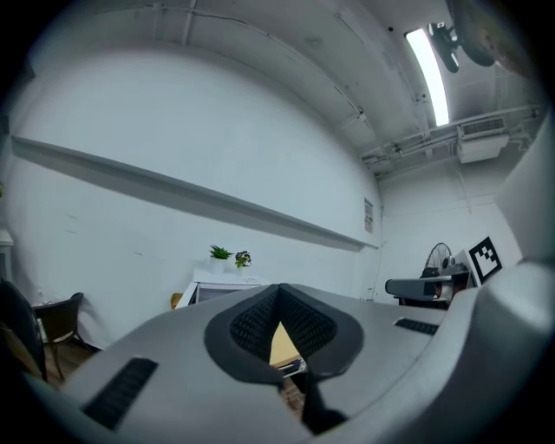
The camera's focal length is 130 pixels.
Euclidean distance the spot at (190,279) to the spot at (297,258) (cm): 94.5
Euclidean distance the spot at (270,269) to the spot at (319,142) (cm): 157.1
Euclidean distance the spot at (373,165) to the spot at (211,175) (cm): 315.2
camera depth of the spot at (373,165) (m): 2.383
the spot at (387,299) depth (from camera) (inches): 74.3
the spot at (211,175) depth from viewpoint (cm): 76.8
